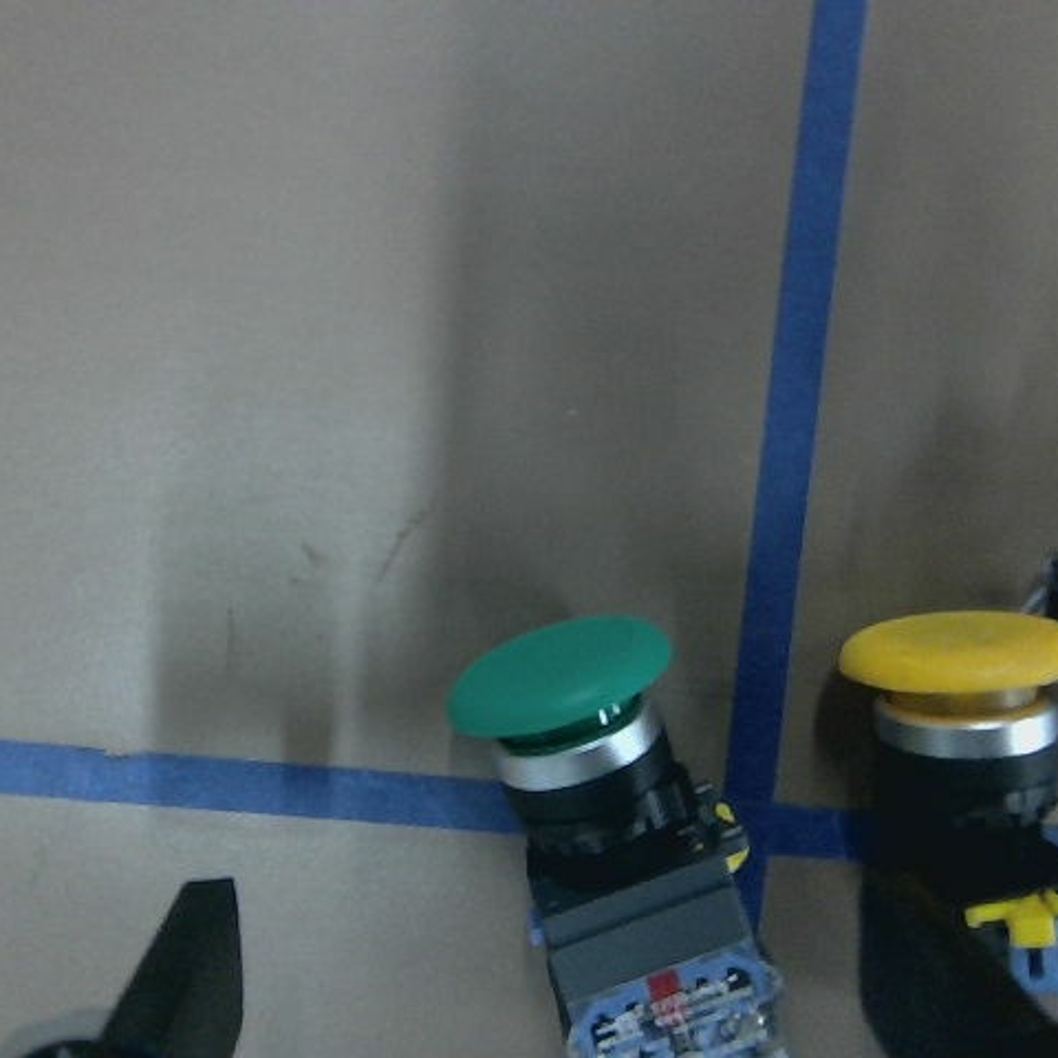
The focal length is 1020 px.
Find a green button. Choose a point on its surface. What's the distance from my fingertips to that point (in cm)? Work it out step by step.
Where the fingertips would meet: pixel (541, 899), depth ≈ 16.0 cm
Green button: pixel (547, 682), depth ≈ 16.1 cm
Forward = object depth - fingertip depth = 16.1 - 16.0 = 0.1 cm
Right of the fingertips ≈ 0.1 cm
Down from the fingertips ≈ -3.4 cm
Total distance = sqrt(forward^2 + right^2 + down^2) = sqrt(0.1^2 + 0.1^2 + (-3.4)^2) = 3.4 cm
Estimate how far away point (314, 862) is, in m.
0.19
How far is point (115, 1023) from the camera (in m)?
0.11
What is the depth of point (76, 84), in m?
0.18
